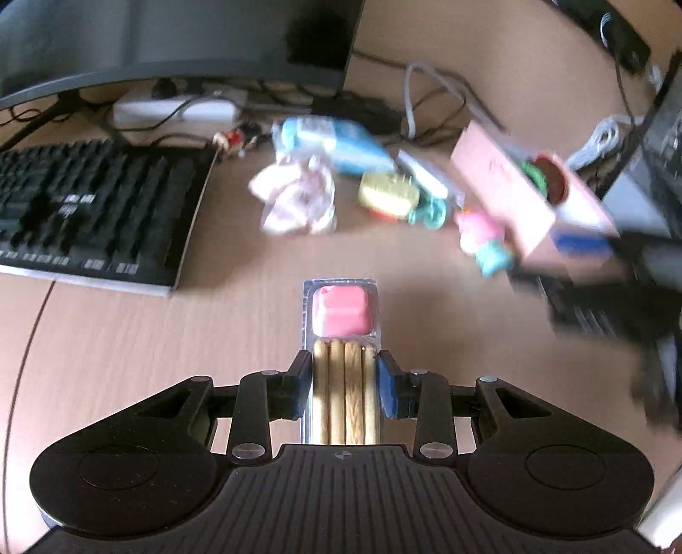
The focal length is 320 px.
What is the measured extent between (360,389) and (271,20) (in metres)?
0.28

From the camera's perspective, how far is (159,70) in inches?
8.01

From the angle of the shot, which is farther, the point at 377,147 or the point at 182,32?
the point at 377,147

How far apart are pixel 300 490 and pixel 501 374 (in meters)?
0.21

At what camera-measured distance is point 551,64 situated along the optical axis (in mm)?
320

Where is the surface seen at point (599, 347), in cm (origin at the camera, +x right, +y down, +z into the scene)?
(28.6, 6.9, 26.0)

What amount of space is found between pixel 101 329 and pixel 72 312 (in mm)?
30

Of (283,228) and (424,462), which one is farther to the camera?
(283,228)

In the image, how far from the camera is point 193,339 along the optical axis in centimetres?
17.9

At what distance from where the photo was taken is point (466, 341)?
226mm

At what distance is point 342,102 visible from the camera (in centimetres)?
36.0

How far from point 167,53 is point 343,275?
25.1cm

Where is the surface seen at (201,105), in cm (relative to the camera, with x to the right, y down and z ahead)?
(-16.6, -21.7, 31.8)

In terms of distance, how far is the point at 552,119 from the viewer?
40.0 cm

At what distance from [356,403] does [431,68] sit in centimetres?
41.9

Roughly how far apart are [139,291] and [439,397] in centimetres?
18.9

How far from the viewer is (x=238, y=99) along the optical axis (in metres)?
0.34

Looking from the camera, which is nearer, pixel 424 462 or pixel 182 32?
pixel 424 462

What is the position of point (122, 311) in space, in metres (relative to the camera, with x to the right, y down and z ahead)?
(-0.140, 0.017, 0.174)

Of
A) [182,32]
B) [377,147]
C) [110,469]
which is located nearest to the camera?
[110,469]

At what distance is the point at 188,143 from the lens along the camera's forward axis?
0.968 feet

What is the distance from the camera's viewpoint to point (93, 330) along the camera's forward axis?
160 millimetres

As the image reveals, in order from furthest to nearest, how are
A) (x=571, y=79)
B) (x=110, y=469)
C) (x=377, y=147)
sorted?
1. (x=571, y=79)
2. (x=377, y=147)
3. (x=110, y=469)
